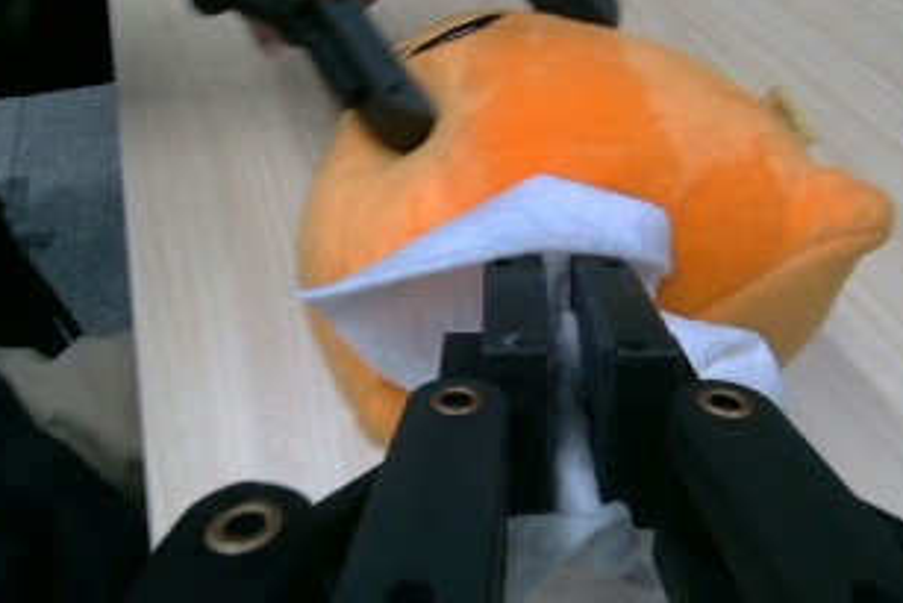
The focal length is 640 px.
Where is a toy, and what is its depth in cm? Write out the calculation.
Position in the image: (572, 101)
Edges: (337, 136), (888, 225)
Size in pixels = √((888 - 337)² + (225 - 136)²) = 558 px
Actual size ≈ 12.1 cm
Depth = focal length · actual size / size in pixels = 640 · 12.1 / 558 = 13.9 cm
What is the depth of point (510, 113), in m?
0.135
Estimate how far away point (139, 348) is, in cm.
21.8
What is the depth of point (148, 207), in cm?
26.2
